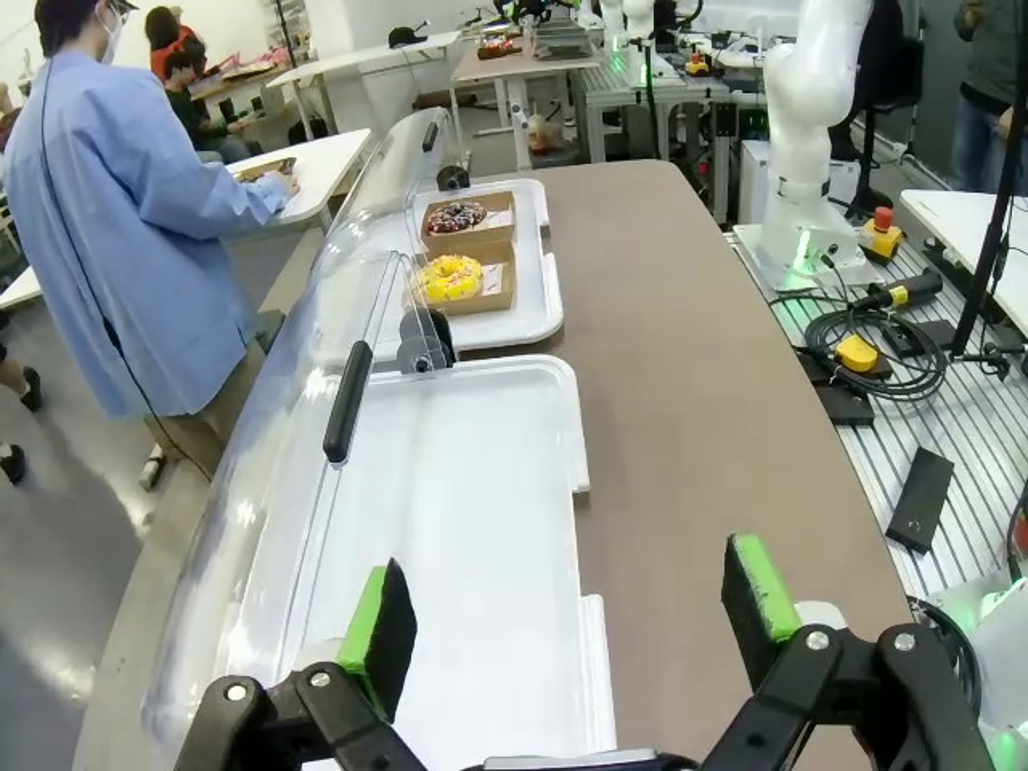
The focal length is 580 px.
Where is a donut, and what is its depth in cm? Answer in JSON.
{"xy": [455, 217], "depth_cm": 85.1}
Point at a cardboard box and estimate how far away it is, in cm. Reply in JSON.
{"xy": [498, 228], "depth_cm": 81.5}
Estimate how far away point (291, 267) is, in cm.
285.8
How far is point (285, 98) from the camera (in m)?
3.909
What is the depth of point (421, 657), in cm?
40.0
